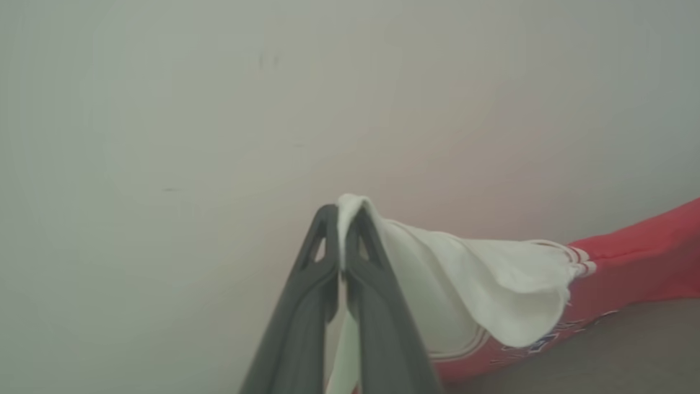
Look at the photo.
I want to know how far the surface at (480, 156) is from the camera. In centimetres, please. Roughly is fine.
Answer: About 37 cm from the camera.
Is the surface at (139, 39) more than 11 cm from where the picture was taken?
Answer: yes
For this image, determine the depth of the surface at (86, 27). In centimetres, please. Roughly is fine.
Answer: 26 cm, roughly.
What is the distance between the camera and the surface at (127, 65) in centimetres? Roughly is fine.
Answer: Close to 27 cm.
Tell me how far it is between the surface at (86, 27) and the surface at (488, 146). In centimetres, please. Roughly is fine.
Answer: It's about 37 cm.
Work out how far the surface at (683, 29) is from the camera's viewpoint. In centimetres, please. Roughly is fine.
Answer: Roughly 36 cm from the viewpoint.
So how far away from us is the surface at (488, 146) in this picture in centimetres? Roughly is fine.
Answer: Depth: 37 cm.
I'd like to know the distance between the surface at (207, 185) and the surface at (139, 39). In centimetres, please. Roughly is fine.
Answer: I'd say 13 cm.
